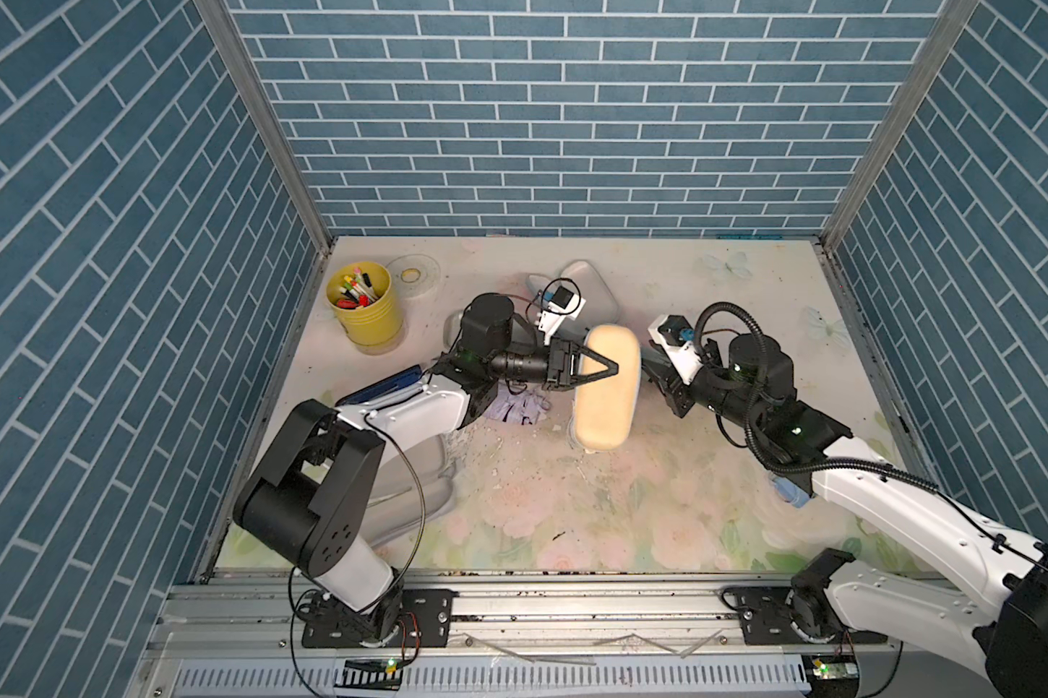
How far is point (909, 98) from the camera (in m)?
0.98
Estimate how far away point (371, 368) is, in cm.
102.2
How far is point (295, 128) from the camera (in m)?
1.05
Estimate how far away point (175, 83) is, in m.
0.80
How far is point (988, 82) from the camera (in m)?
0.82
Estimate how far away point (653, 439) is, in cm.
93.1
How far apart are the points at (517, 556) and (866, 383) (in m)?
0.72
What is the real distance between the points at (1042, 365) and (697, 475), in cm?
50.6
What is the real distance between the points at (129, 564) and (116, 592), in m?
0.03
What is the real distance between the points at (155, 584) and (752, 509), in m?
0.89
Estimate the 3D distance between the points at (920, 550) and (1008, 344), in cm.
46.6
